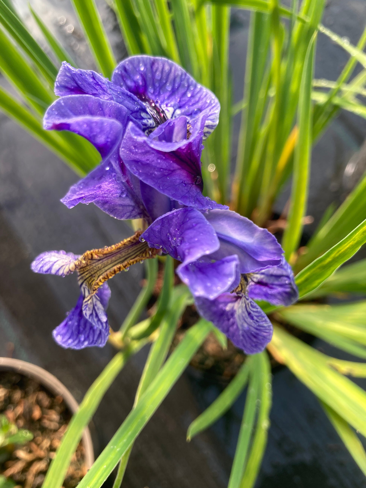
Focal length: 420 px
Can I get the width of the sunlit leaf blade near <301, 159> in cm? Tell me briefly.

To grasp the sunlit leaf blade near <301, 159>, the gripper must open about 1.1 centimetres.

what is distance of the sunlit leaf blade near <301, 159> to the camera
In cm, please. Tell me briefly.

In camera coordinates, the sunlit leaf blade near <301, 159> has a depth of 29.6 centimetres.

